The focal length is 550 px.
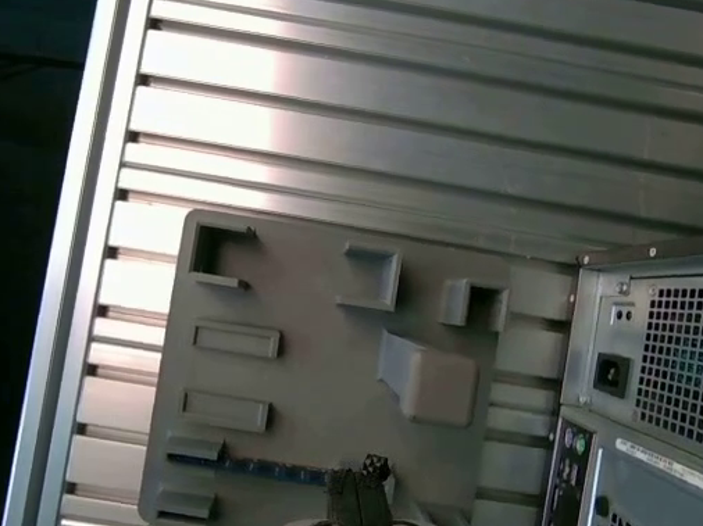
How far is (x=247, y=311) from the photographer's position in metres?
0.357

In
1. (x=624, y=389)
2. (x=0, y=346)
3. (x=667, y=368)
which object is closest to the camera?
(x=667, y=368)

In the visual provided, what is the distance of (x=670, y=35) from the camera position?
1.301 ft

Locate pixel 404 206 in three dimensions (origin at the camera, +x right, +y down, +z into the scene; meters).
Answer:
(0.036, -0.038, 0.377)

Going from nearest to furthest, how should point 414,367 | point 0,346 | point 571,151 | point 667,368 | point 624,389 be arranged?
point 414,367 < point 667,368 < point 624,389 < point 571,151 < point 0,346

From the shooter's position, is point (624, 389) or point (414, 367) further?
point (624, 389)

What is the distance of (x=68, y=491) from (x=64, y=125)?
1.018 meters

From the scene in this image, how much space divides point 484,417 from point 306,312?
0.450ft

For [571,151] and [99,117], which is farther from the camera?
[571,151]

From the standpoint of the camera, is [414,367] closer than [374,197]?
Yes

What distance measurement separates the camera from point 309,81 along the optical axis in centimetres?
37.7

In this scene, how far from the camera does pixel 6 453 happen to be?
3.644ft

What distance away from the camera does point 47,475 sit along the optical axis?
0.347 metres

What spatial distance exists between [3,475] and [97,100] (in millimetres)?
1092

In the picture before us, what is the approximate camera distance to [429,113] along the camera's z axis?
38.2 centimetres

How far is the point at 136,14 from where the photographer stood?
0.369 m

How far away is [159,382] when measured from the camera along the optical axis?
0.350 meters

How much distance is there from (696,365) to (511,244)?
0.138 m

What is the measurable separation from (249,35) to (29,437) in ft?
1.010

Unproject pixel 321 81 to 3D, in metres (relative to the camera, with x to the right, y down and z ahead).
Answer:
(-0.021, -0.124, 0.377)

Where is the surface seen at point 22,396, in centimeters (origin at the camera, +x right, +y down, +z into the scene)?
(-70.2, 28.5, 112.2)

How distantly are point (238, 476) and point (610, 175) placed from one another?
12.71 inches

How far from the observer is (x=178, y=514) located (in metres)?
0.330
